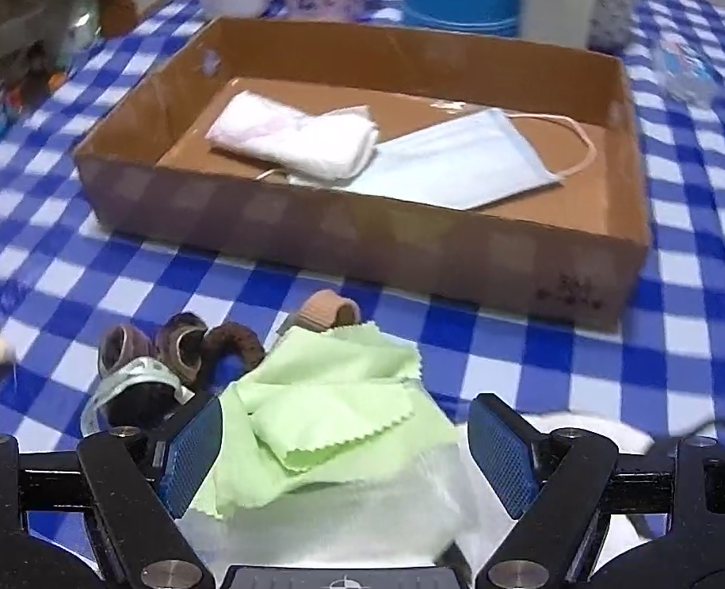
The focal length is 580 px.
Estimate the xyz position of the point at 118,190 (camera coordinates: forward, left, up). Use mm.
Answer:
(339, 150, 63)

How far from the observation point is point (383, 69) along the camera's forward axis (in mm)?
457

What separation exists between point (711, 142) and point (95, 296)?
48.9 cm

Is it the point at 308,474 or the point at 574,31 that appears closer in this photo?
the point at 308,474

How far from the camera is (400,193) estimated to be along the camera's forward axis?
1.256ft

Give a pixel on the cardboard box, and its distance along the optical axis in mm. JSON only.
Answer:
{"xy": [370, 238], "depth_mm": 310}

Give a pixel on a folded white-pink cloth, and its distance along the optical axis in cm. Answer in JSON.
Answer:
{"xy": [299, 131], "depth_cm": 40.5}

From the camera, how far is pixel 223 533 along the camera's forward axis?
190mm

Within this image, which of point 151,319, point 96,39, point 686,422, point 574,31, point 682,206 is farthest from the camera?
point 96,39

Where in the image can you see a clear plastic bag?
[346, 523]

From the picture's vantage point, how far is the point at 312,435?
0.206 m

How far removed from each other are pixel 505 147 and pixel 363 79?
0.139 m

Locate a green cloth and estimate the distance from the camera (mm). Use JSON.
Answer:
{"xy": [338, 404], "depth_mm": 214}

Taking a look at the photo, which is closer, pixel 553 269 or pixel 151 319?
pixel 553 269

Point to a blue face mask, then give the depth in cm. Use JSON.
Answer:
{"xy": [465, 170], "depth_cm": 39.4}

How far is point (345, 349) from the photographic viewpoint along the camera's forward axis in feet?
0.902

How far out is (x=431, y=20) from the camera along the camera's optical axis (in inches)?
20.82

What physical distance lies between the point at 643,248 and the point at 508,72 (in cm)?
22.4

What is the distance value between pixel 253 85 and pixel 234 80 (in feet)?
0.072

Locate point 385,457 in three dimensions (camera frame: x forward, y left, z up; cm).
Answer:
(19.8, -0.8, -5.6)

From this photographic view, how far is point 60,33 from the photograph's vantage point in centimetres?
108.3

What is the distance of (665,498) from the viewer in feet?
0.265
